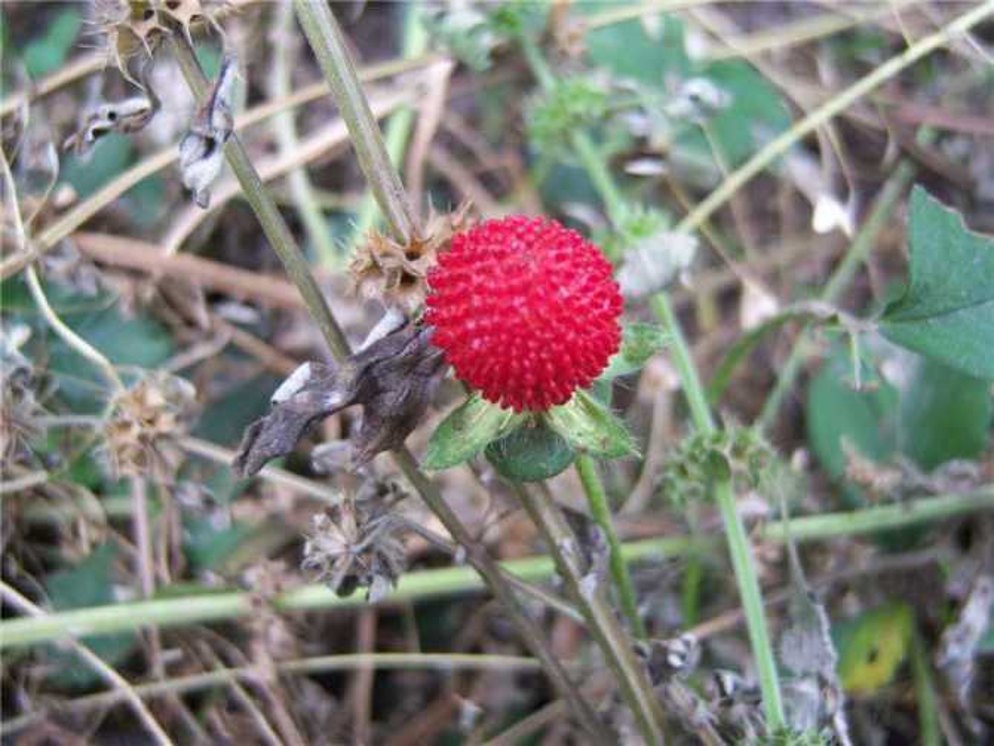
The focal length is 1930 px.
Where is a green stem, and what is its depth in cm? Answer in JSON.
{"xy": [700, 423], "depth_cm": 15.1}
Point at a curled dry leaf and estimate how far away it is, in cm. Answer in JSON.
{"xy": [349, 384], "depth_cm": 12.4}
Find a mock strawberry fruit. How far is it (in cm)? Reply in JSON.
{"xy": [524, 310], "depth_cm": 11.9}
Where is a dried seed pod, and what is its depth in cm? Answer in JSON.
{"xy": [404, 261], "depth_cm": 12.4}
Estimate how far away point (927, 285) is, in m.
0.14
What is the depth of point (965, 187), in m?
0.19
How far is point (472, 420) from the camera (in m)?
0.12
